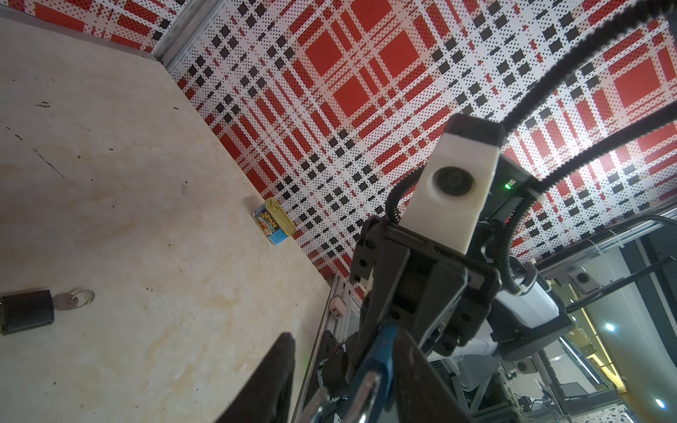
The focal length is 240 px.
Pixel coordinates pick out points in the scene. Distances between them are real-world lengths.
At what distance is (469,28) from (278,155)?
0.541 meters

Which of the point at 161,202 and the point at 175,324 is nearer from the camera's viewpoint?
the point at 175,324

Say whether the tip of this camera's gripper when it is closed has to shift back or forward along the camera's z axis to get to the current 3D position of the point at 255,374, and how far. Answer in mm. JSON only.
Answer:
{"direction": "back", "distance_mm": 24}

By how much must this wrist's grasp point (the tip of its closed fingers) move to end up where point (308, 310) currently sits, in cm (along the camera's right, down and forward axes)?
(-8.2, 17.3, 46.9)

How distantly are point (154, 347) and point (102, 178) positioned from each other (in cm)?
23.1

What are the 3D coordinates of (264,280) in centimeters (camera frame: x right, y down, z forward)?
(-16.4, 13.9, 49.5)

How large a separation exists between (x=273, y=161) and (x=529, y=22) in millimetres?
671

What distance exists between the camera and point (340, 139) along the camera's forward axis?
64.0cm

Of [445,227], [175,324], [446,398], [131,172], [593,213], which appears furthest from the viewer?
[593,213]

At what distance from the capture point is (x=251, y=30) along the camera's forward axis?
23.21 inches

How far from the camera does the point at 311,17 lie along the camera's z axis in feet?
1.854

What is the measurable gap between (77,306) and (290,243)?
1.362ft

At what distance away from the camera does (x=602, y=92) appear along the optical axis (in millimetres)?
533

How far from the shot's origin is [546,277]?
0.655 meters

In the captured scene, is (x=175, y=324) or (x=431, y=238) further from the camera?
(x=175, y=324)

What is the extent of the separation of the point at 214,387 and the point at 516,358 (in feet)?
1.515

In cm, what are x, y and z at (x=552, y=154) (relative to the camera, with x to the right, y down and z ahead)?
(51.1, -12.6, 58.5)

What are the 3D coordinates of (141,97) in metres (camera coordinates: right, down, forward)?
(-0.401, -0.207, 0.472)

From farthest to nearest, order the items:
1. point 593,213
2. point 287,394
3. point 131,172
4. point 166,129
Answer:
point 593,213 → point 166,129 → point 131,172 → point 287,394

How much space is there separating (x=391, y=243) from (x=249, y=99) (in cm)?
63.1

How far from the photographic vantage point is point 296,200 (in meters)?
0.713

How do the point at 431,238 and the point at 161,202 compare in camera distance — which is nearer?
the point at 431,238

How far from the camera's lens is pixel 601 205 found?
0.606 metres

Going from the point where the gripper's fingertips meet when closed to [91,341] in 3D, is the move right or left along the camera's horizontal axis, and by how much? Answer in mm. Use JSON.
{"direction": "left", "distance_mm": 262}

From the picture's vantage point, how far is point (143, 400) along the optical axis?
258 millimetres

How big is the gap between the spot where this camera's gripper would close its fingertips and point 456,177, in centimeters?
9.7

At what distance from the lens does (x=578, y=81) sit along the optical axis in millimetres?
533
